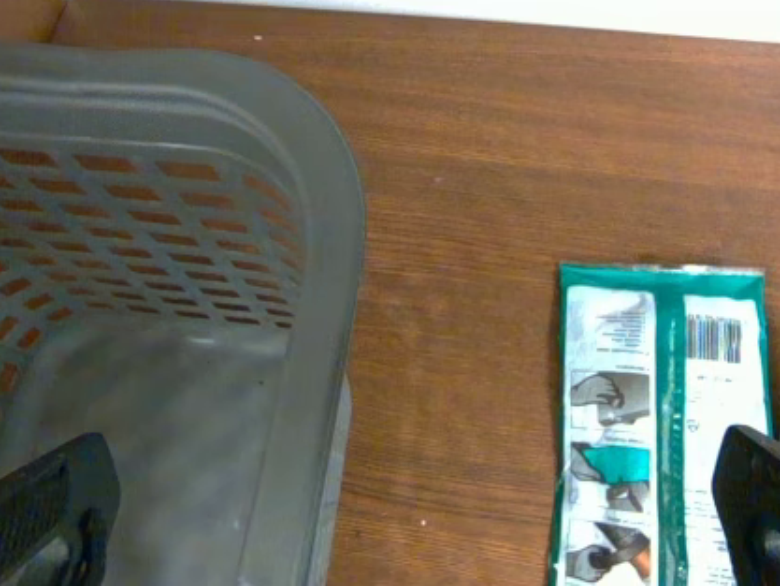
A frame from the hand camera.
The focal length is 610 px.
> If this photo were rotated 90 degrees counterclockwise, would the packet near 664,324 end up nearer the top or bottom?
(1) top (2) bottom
(1)
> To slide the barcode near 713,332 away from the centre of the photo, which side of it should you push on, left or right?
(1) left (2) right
(1)
